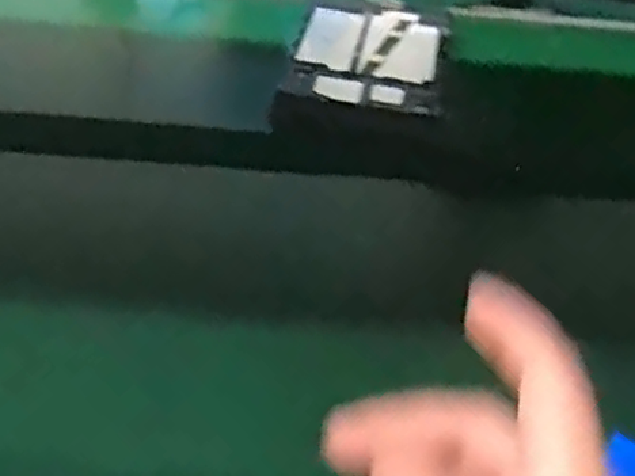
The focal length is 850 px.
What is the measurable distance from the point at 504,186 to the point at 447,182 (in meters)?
0.05

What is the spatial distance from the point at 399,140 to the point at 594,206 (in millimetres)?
173

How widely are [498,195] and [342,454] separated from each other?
1.573 feet

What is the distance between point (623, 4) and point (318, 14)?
1.387ft

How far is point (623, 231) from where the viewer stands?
0.68 metres

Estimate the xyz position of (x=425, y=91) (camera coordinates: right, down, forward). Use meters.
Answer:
(0.099, -0.134, 0.767)

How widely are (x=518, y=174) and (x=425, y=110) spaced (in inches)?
3.92

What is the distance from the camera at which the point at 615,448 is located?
39.7 cm

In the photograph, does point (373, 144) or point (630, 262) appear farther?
point (373, 144)

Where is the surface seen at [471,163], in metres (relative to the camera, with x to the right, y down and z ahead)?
(0.133, -0.064, 0.722)

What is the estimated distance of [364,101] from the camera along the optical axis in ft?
2.45

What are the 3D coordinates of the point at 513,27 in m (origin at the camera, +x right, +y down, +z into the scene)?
(0.231, -0.248, 0.978)

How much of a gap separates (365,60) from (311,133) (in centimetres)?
12.2

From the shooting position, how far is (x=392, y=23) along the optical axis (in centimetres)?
87.4

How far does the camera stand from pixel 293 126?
724 millimetres

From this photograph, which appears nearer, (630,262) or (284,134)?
(630,262)

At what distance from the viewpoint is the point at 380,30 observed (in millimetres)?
855

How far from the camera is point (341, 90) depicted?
758mm

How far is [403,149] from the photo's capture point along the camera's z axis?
0.73 meters

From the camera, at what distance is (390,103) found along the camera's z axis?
0.75 meters
